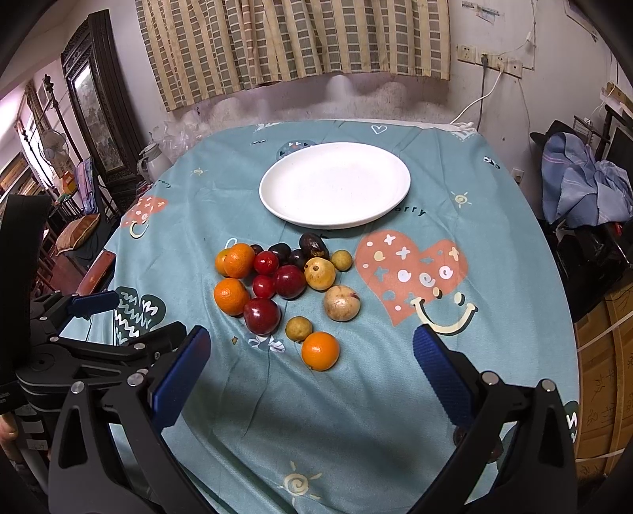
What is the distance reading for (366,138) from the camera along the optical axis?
52.6cm

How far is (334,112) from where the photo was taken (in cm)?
101.3

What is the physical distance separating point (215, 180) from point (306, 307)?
0.393m

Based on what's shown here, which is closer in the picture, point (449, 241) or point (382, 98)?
point (449, 241)

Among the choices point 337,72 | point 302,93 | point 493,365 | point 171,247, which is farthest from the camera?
point 302,93

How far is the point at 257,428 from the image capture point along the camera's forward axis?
0.195m

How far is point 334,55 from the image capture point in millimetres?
763

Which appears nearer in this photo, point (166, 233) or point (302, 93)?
point (166, 233)

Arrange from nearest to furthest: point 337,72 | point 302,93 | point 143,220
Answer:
1. point 143,220
2. point 337,72
3. point 302,93

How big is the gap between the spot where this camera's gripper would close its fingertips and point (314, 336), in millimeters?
108

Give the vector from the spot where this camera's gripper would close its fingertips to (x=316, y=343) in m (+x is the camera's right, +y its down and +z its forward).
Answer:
(0.002, 0.044, 0.093)

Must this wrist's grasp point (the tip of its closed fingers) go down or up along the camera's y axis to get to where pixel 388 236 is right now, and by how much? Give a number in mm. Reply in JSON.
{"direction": "up", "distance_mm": 68}

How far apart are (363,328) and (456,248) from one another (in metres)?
0.165

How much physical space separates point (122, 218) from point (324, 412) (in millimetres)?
620

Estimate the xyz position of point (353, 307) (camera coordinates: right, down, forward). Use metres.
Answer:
(0.041, 0.051, 0.251)

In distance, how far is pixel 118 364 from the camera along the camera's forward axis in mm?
85

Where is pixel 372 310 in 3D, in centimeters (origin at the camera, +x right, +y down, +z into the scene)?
(6.6, 5.9, 26.6)

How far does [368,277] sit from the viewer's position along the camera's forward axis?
29.2cm

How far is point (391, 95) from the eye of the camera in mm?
877

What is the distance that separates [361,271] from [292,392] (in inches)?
6.51

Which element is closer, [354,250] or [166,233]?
[354,250]

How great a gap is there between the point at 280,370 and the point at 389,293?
151mm

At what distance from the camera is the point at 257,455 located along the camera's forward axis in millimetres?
174

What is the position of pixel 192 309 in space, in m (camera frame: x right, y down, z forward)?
(-0.168, 0.070, 0.301)

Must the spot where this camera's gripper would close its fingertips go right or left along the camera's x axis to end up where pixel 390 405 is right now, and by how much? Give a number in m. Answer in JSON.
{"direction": "right", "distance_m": 0.072}

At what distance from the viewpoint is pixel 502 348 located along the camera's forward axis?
194 mm

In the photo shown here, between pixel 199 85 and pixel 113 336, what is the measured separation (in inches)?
47.91
